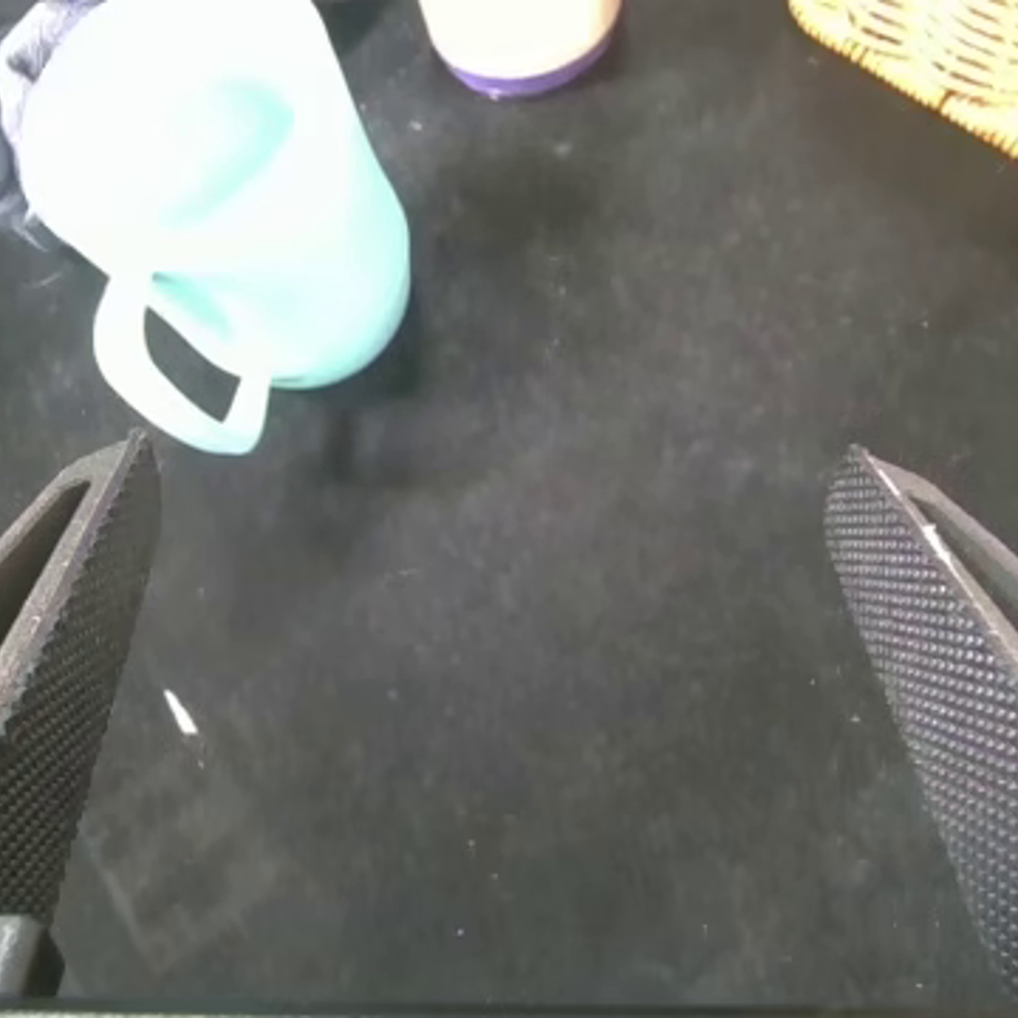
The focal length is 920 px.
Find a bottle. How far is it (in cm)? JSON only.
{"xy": [516, 43], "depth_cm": 27.9}
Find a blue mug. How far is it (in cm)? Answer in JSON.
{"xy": [207, 182], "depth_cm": 21.3}
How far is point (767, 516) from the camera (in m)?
0.236
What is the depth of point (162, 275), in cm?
20.7
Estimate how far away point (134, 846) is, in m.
0.261
